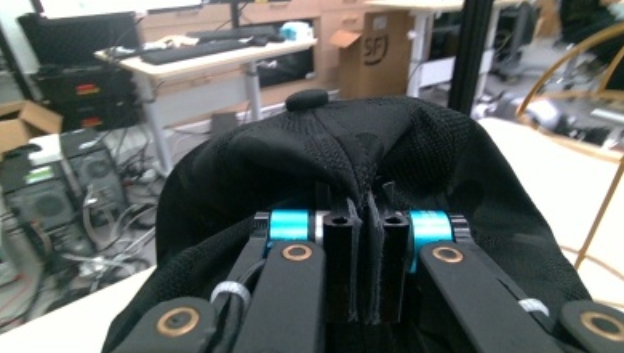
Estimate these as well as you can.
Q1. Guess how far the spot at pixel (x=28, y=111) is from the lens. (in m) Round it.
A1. 1.88

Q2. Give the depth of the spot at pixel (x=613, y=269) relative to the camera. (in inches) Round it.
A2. 14

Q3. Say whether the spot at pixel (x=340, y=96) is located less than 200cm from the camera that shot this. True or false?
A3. False

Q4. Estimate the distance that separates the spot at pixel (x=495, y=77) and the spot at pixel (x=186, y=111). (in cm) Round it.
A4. 277

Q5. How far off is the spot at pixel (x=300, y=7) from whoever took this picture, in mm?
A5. 2451

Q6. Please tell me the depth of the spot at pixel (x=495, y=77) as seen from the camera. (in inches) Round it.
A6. 124

